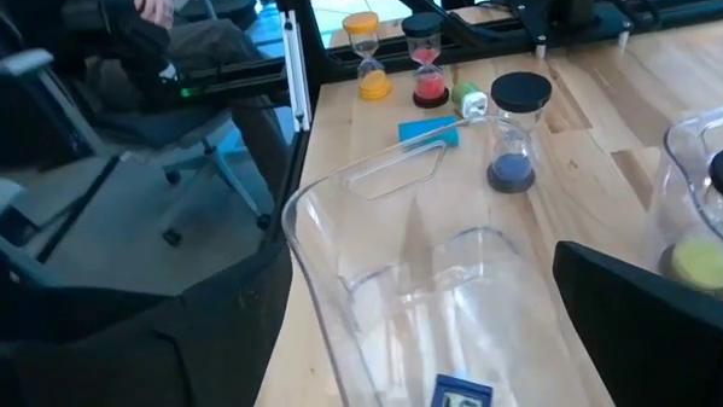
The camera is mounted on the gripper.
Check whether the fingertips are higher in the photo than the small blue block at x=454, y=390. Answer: yes
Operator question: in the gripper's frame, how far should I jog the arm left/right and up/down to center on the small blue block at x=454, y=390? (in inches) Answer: 1.0 in to the right, 5.5 in down
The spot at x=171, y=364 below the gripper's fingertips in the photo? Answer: yes
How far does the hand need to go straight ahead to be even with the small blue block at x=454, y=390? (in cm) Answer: 8.1 cm
